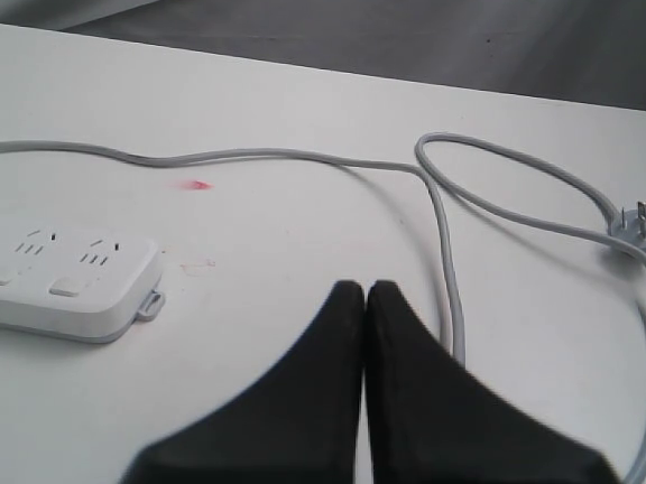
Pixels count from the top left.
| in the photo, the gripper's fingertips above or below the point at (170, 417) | above |
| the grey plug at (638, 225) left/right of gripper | right |
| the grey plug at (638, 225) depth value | 43 cm |
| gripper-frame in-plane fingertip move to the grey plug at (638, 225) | right by 22 cm; down by 10 cm |
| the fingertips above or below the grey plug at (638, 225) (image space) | below |
